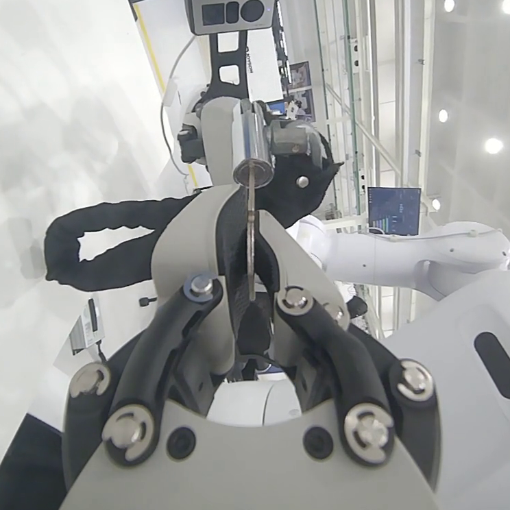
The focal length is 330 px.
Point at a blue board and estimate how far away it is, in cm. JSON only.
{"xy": [395, 208], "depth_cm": 366.4}
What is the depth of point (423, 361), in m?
0.351
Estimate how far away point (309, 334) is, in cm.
7.9
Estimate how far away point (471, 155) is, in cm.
417.8
